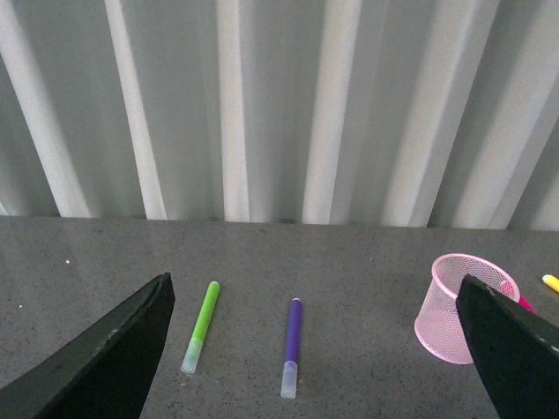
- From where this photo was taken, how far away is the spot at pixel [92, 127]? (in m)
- It's about 0.585 metres away.
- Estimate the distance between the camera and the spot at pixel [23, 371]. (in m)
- 0.374 metres.
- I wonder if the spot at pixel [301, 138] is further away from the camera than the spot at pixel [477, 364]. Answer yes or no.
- yes
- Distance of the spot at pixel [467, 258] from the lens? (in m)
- Roughly 0.425 metres from the viewpoint.
